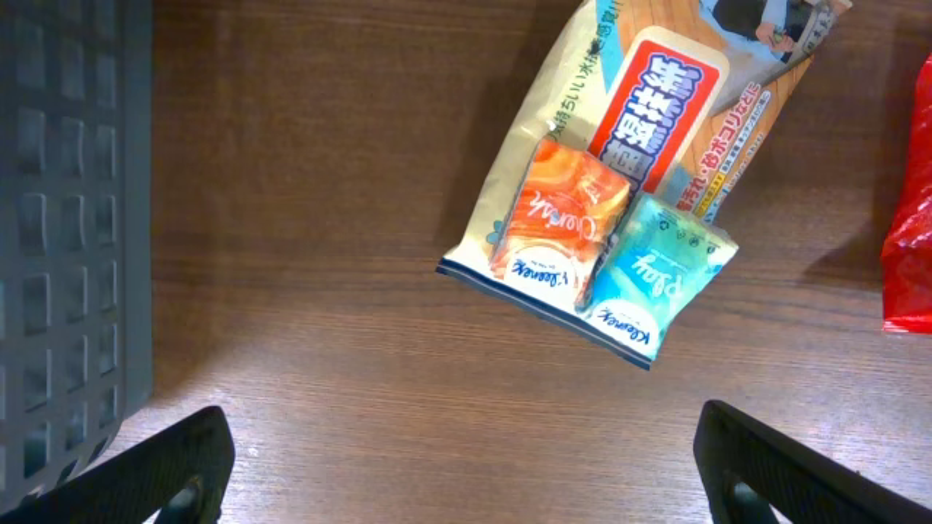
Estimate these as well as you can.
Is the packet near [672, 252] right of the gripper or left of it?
Right

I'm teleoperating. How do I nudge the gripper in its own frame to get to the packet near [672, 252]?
100 mm to the right, then 24 mm down, then 137 mm forward

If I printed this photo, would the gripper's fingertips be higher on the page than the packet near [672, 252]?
No

